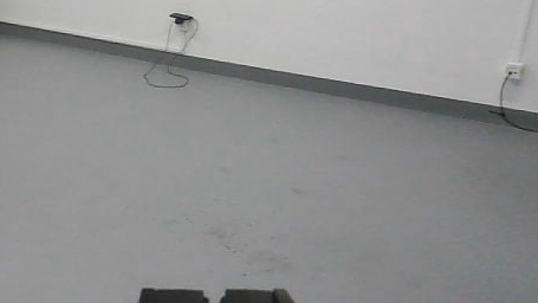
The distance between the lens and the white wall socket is 300.7 cm.
